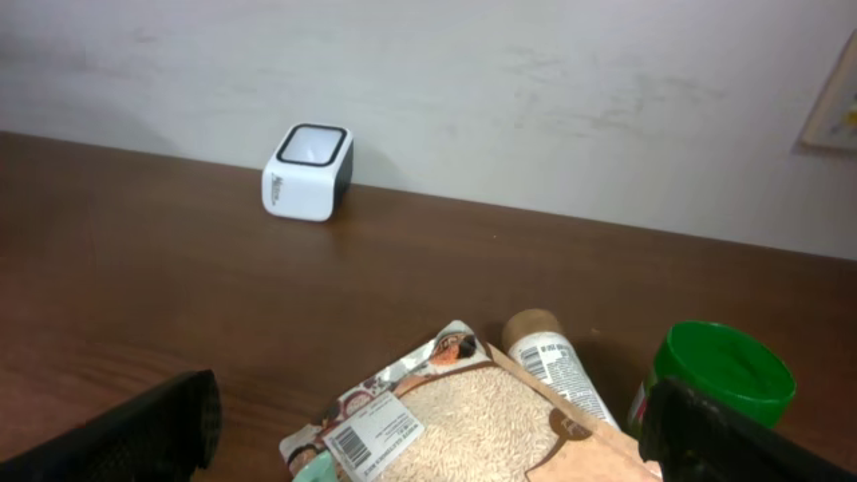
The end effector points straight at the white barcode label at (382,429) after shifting 3 centimetres left and 14 centimetres down.
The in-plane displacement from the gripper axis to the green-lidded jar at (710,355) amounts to 17 centimetres right and 9 centimetres down.
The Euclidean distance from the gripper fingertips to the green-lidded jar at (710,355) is 23 centimetres.
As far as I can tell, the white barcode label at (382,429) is 26 centimetres from the camera.
